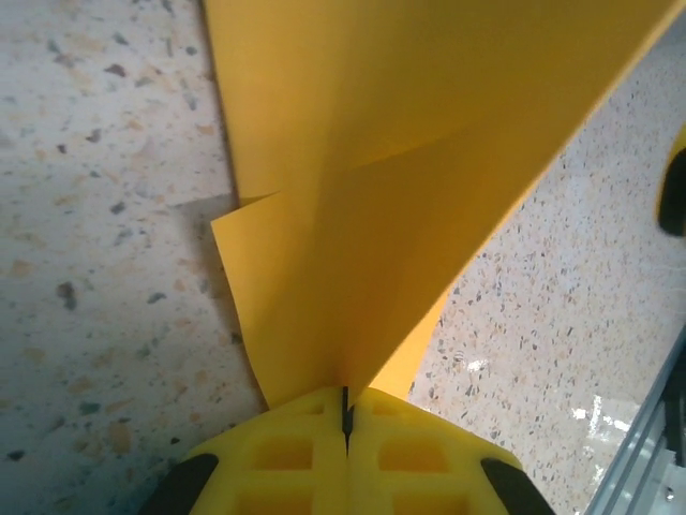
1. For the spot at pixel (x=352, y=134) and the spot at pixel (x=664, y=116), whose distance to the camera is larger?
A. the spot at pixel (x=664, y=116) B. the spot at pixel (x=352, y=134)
A
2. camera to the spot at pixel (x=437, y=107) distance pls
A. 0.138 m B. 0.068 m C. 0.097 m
B
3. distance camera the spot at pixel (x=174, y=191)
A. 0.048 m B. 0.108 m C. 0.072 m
C
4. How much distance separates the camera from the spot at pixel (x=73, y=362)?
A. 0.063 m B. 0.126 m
A
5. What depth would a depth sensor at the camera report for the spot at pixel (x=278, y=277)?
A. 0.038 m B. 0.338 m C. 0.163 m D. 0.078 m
D
